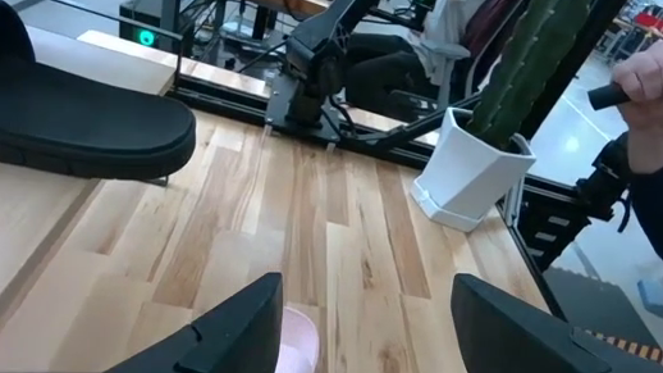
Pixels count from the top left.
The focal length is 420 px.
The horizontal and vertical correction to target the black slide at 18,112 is 207 mm left and 33 mm up.
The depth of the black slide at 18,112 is 251 mm.
